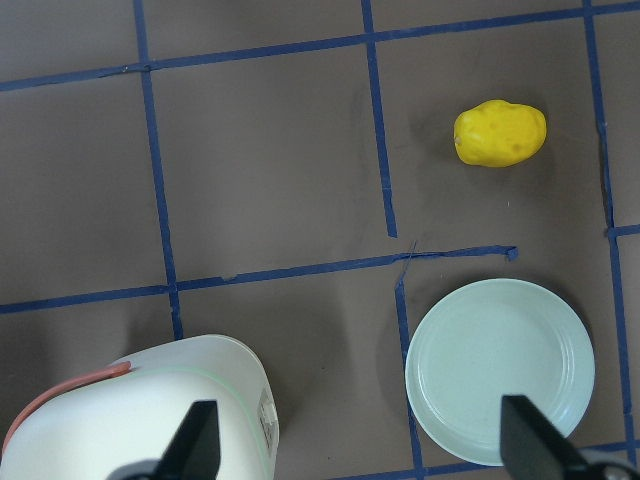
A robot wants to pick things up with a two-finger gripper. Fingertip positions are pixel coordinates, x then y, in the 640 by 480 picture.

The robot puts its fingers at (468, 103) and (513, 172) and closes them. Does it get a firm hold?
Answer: Yes

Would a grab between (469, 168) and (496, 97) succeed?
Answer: Yes

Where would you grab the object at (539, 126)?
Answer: [[488, 177], [502, 94]]

